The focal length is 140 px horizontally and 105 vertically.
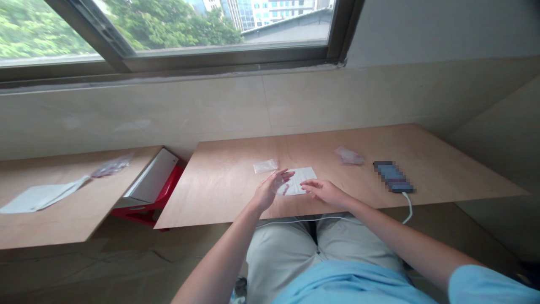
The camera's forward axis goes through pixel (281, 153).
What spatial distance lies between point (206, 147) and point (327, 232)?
0.713m

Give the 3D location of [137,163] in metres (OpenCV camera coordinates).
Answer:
(-0.680, 0.061, 0.649)

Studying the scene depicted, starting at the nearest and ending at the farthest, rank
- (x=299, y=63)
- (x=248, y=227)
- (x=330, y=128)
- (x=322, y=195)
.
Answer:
1. (x=248, y=227)
2. (x=322, y=195)
3. (x=299, y=63)
4. (x=330, y=128)

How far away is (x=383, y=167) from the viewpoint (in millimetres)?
544

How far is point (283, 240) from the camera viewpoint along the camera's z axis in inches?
16.19

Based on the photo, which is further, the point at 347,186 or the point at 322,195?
the point at 347,186

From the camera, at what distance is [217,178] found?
56.4cm

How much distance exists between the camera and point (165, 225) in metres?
0.428

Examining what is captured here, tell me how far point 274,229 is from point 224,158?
17.23 inches

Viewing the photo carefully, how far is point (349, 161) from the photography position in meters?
0.568

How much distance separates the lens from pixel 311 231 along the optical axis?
0.535 m

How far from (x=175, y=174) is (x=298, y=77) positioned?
87.7cm

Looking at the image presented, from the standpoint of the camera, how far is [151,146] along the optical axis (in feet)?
2.498

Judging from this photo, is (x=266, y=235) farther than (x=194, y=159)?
No

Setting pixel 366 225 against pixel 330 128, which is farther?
pixel 330 128

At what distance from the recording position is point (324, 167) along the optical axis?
0.570m

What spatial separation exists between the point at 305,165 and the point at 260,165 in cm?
19.1

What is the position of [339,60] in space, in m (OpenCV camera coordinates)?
(0.203, -0.433, 0.480)

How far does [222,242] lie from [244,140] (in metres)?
0.590

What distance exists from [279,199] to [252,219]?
0.508 ft

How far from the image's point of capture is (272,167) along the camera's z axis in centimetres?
57.5

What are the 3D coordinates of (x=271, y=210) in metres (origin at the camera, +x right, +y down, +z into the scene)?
(-0.032, 0.244, 0.451)

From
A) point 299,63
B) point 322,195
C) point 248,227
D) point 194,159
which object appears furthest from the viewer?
point 194,159
